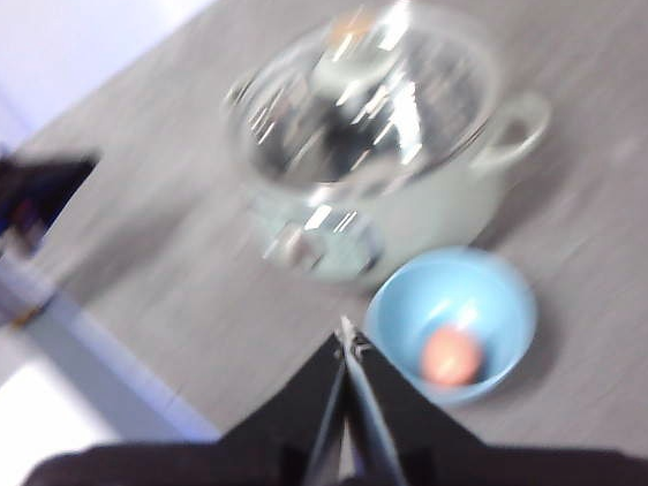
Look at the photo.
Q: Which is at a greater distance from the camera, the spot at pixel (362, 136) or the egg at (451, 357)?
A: spot at pixel (362, 136)
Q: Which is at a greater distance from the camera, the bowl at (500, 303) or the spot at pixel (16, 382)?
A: spot at pixel (16, 382)
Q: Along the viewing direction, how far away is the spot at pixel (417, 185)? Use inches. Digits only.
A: 15.0
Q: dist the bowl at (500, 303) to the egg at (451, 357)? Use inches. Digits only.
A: 2.6
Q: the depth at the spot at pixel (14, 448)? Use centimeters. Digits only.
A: 49.2
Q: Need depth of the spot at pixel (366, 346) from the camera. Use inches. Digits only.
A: 4.7
